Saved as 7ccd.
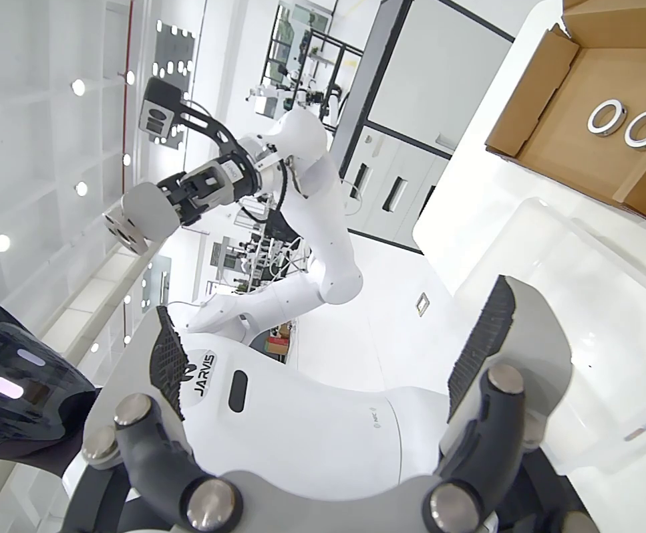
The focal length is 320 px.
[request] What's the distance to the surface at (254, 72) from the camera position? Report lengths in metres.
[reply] approximately 4.99m
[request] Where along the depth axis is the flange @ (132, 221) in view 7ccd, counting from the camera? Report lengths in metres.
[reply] approximately 0.34m
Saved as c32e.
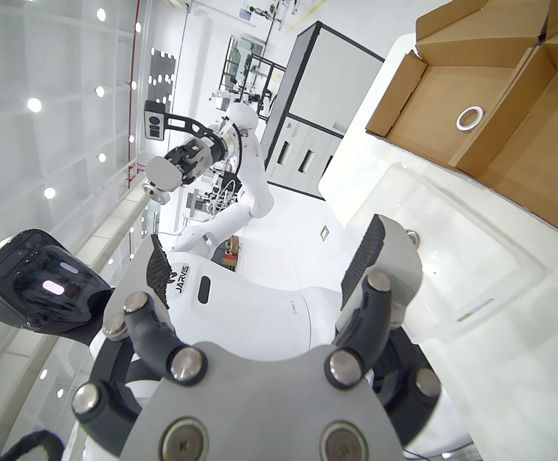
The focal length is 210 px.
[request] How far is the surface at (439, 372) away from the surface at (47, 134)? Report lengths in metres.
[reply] approximately 5.15m
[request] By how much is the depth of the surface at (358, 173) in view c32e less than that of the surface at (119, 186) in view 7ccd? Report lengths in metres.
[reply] 4.90m
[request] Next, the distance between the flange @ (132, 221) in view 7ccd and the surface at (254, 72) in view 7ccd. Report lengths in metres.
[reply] approximately 5.52m
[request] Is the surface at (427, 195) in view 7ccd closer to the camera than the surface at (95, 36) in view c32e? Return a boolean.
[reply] true
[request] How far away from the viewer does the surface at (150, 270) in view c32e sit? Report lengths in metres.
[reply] approximately 0.10m
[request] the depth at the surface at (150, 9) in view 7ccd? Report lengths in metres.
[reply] approximately 4.71m
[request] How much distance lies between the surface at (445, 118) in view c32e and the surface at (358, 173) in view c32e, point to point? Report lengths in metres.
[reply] approximately 0.29m
